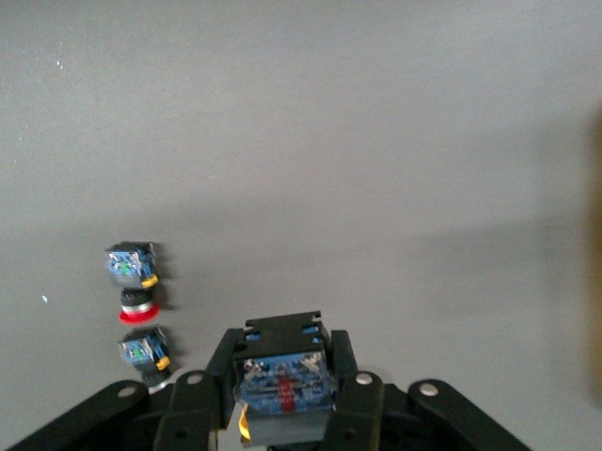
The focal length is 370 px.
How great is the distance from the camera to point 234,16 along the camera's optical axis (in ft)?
0.959

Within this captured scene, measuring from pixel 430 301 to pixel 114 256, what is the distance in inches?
12.16

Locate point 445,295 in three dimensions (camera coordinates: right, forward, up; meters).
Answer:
(0.137, 0.351, -0.067)

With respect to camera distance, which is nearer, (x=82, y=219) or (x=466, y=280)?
(x=466, y=280)

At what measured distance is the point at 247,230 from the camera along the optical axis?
1.157 ft

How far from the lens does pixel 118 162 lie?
345mm

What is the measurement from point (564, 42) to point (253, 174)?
0.874ft

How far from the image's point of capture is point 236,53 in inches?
11.86

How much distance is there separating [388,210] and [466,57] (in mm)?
137

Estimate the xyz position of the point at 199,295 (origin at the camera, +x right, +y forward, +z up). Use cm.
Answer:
(-10.9, 38.3, -7.3)

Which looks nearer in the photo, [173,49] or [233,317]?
[173,49]

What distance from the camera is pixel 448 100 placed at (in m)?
0.295

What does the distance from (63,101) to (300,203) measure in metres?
0.237

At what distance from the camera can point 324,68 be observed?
29.7 cm

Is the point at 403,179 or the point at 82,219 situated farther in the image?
the point at 82,219

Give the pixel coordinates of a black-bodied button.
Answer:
(282,391)

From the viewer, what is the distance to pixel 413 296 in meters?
0.355

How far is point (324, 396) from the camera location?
0.420 feet
